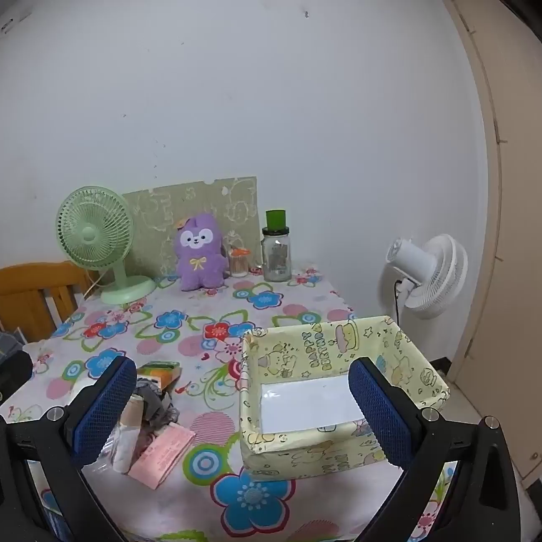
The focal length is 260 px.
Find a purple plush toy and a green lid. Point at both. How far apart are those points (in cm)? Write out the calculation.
Purple plush toy: pixel (198, 239), depth ≈ 68.7 cm
Green lid: pixel (277, 215), depth ≈ 62.9 cm
Gap across the image ≈ 21.4 cm
Depth gap = 68.7 - 62.9 = 5.8 cm
Total distance = √(gap across the image² + depth gap²) = √(21.4² + 5.8²) = 22.2 cm
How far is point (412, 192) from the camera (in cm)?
73.1
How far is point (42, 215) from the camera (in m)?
0.703
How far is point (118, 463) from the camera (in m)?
0.208
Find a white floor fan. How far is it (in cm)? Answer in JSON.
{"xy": [435, 269], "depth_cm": 62.3}
